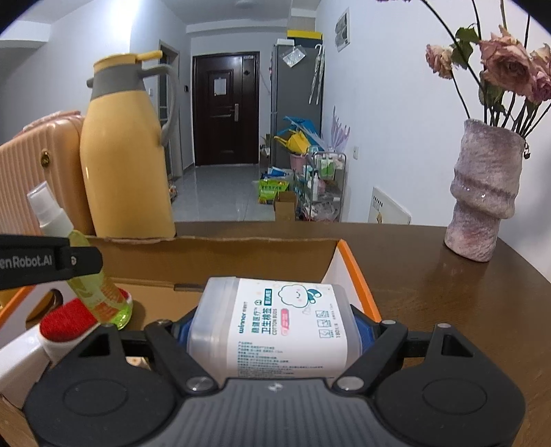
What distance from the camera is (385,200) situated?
1.173 metres

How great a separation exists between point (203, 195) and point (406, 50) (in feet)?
8.999

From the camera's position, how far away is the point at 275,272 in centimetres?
28.6

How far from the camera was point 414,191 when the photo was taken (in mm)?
943

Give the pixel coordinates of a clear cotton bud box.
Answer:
(275, 326)

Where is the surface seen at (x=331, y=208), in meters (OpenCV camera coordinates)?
(0.441, -0.317, 2.010)

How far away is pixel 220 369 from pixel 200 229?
1.215 ft

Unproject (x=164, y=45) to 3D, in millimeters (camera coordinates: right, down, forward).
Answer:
(-1490, -2703, 2363)

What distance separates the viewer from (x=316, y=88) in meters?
2.384

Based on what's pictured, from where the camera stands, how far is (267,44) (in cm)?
333.5

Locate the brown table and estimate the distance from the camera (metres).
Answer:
(464, 309), 0.262 metres

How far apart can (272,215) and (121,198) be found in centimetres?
222.2

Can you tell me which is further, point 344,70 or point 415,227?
point 344,70

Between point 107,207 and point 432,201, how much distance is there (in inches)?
38.68

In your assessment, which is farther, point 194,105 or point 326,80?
point 194,105

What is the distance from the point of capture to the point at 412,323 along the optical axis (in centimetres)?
25.1

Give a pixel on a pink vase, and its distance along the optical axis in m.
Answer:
(482, 192), 0.307 m

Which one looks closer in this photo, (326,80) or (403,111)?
(403,111)

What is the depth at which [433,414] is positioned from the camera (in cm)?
3.9

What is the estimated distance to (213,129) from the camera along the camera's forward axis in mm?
4064
